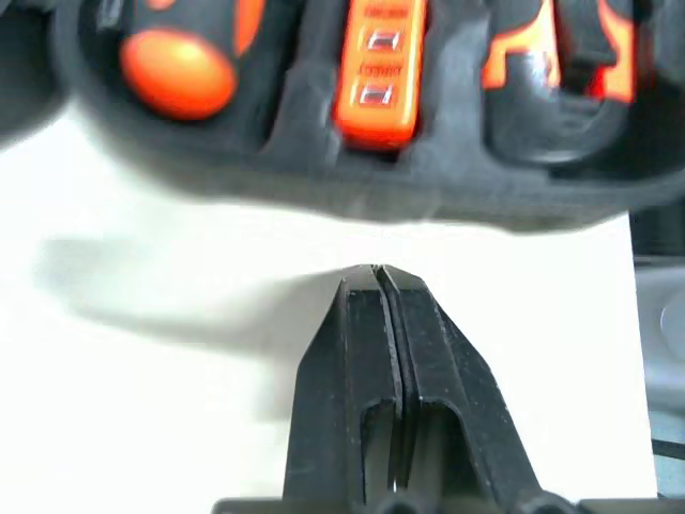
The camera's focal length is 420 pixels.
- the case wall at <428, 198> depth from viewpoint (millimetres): 85
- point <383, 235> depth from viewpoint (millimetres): 108
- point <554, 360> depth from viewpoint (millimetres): 104
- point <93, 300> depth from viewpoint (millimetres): 105
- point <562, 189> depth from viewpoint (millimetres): 89
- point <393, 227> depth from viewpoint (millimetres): 108
